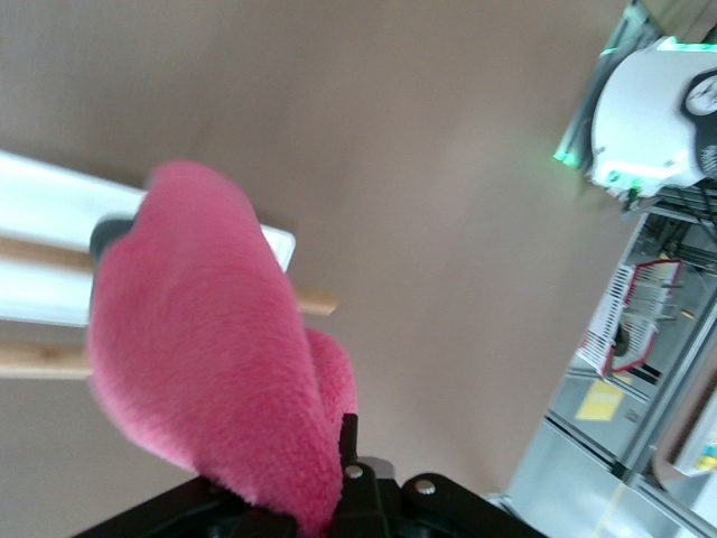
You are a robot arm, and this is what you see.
Distance between the rod near (x=313, y=300) and the towel near (x=213, y=358) please
Use a full sentence.
Going straight from the rod near (x=313, y=300) to the towel near (x=213, y=358) covers 174 mm.
From this vantage point, how far off is the rod near (x=313, y=300)? Use a full sentence.
From the lens, the rod near (x=313, y=300) is about 292 mm away.
Let me check the distance from the spot at (x=84, y=189) to the spot at (x=224, y=456). Use a full sentence.
The spot at (x=84, y=189) and the spot at (x=224, y=456) are 256 mm apart.
From where this photo was taken, how far away is the towel near (x=213, y=358)? Use a full sentence.
The picture puts the towel near (x=213, y=358) at a depth of 119 mm.
What is the depth value of the spot at (x=664, y=72)? Use a full sentence.
The scene depth at the spot at (x=664, y=72) is 471 mm.
What's the distance to the spot at (x=310, y=278) from the camera position? Use a full sentence.
In this image, the depth of the spot at (x=310, y=278) is roughly 404 mm.
The spot at (x=224, y=456) and the spot at (x=17, y=198): how much farther off is the second one? Use a full sentence.
The spot at (x=17, y=198) is more remote from the camera than the spot at (x=224, y=456) by 164 mm.
In terms of depth, which comes first from the camera: the spot at (x=84, y=189) or the spot at (x=251, y=185)? Use a full sentence.
Of the spot at (x=84, y=189) and the spot at (x=251, y=185), nearest the camera position is the spot at (x=84, y=189).
